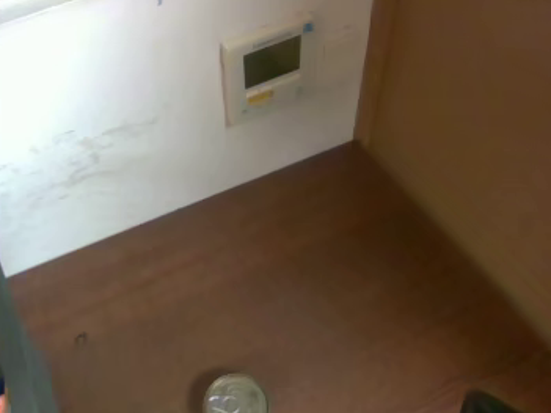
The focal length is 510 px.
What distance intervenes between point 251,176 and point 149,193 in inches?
6.93

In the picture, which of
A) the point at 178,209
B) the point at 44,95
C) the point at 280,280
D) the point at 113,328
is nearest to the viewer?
the point at 44,95

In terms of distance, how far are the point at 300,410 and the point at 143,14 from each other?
0.484 m

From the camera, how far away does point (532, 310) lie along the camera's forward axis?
0.681 metres

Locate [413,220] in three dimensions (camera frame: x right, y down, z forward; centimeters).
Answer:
(20.0, 2.2, 78.9)

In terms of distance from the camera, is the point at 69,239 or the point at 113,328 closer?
the point at 113,328

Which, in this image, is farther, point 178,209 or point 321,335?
point 178,209

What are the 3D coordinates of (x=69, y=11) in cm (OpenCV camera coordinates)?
(-20.7, -19.7, 49.7)

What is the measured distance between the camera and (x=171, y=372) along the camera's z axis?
62.5cm

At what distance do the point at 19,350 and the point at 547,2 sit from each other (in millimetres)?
560

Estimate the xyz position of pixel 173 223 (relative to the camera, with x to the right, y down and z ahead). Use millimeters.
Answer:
(-158, 27, 774)

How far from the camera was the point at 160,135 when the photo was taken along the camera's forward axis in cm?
67.1

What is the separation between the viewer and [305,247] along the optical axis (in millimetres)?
753

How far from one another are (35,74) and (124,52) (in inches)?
3.99

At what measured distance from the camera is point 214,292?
70.1 cm

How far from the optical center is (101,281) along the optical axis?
0.705 m

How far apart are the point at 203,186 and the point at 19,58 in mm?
347

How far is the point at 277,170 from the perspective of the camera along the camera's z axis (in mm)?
850

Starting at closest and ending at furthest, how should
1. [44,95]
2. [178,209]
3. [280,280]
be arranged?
[44,95] → [280,280] → [178,209]

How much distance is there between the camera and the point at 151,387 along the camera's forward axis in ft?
2.006

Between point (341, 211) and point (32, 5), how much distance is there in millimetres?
509

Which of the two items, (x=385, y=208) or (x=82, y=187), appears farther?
(x=385, y=208)

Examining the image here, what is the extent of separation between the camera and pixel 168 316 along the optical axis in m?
0.675
